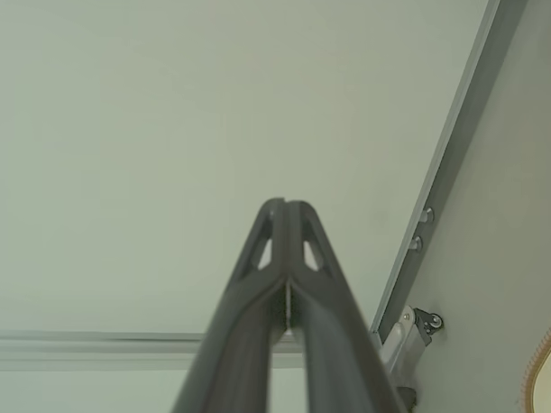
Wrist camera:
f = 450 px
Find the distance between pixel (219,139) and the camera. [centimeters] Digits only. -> 81.4
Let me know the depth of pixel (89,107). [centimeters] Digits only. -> 75.5
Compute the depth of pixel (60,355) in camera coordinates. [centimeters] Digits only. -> 103.0
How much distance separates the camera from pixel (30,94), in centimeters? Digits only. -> 73.1
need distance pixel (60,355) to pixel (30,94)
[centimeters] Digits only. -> 61.7
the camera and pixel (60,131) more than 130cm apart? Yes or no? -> no
